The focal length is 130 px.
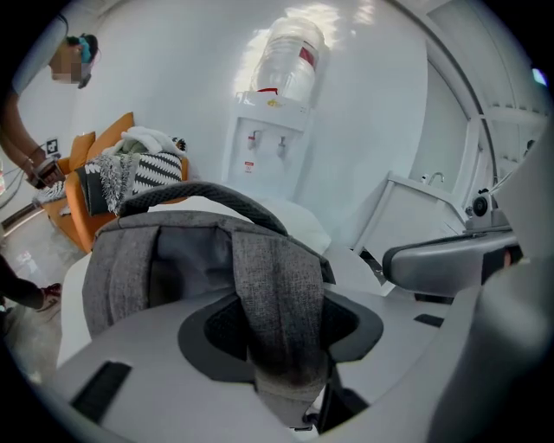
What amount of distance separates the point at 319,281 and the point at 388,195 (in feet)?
3.538

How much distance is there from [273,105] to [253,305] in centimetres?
53.1

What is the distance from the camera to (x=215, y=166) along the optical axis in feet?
2.409

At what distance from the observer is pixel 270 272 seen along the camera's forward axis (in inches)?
3.54

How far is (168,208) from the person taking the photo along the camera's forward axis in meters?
0.316

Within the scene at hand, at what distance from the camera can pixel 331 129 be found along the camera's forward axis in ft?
2.163

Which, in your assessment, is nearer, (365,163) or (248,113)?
(248,113)

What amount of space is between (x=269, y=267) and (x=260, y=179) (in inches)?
18.17

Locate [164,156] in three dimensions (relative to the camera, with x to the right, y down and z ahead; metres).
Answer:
(-0.541, -0.308, 0.467)

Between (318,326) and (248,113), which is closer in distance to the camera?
(318,326)

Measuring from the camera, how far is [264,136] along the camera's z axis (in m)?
0.420

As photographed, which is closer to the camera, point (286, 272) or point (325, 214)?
point (286, 272)

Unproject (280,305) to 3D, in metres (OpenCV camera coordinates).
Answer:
(0.002, 0.062, 0.084)

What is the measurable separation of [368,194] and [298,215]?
79.9 centimetres

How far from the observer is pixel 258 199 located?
378mm

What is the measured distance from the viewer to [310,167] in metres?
0.766

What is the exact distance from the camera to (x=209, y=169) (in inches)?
29.03

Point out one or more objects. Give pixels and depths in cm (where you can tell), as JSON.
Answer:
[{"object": "grey shoulder strap", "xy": [278, 285], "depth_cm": 8.8}, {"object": "water dispenser", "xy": [281, 113]}]
